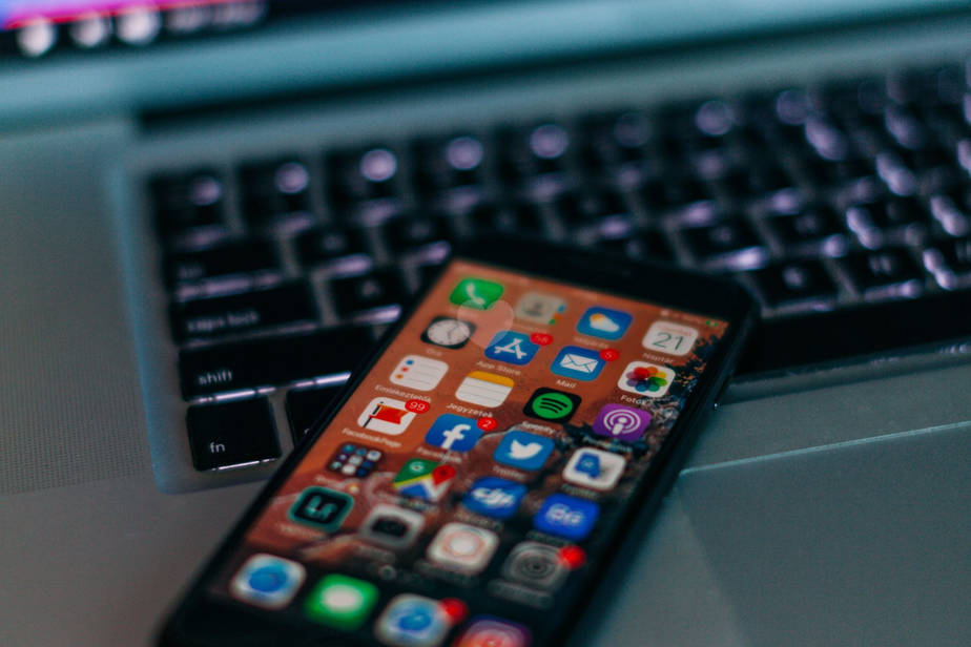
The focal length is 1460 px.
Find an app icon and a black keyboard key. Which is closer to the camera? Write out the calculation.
App icon: pixel (267, 581), depth ≈ 21.7 cm
Black keyboard key: pixel (271, 361), depth ≈ 25.7 cm
Compare the depths: 21.7 < 25.7
Closer to the camera: app icon
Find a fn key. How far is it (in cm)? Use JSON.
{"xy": [232, 434], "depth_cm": 24.5}
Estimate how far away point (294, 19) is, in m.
0.32
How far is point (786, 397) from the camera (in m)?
0.25
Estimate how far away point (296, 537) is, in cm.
22.3
